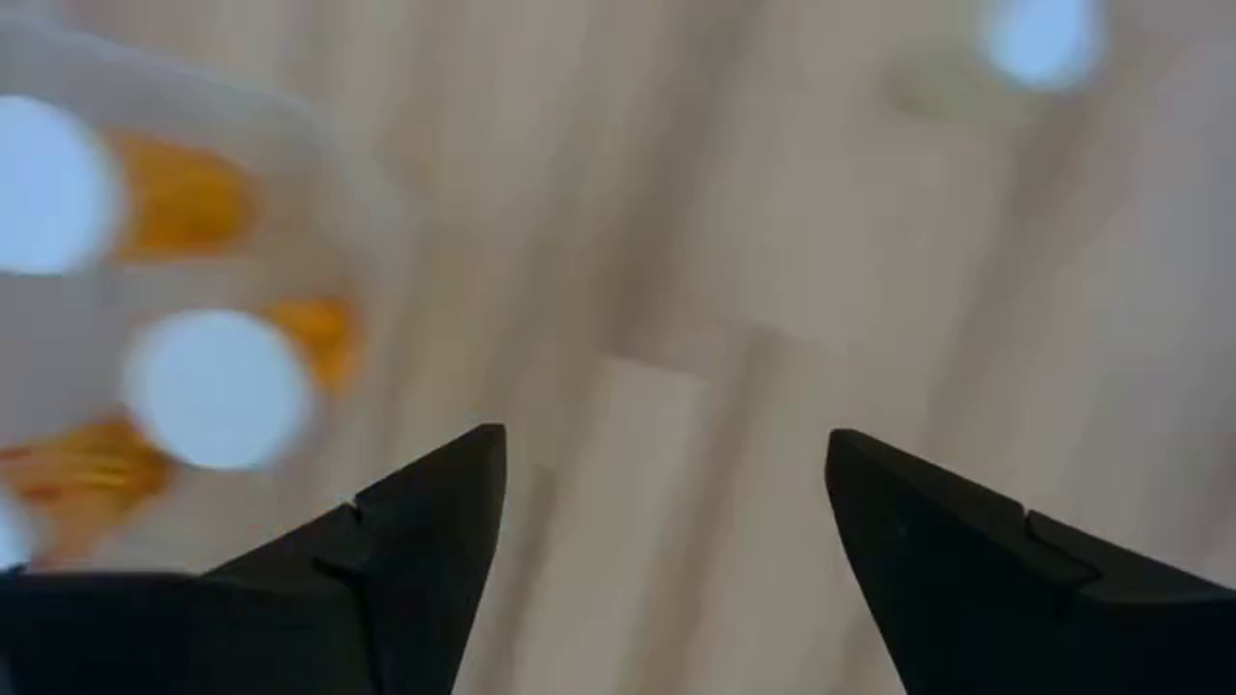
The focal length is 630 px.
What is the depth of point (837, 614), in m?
0.262
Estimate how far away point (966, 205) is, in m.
0.230
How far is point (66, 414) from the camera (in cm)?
23.6
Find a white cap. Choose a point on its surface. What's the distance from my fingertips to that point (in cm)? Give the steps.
Where the fingertips would meet: pixel (680, 462), depth: about 11.0 cm
White cap: pixel (217, 379), depth: about 16.2 cm
Ahead = object depth - fingertip depth = 16.2 - 11.0 = 5.2 cm
Right of the fingertips: about -11.6 cm
Down from the fingertips: about -1.2 cm
Total distance = sqrt(ahead^2 + right^2 + down^2) = sqrt(5.2^2 + (-11.6)^2 + (-1.2)^2) = 12.8 cm
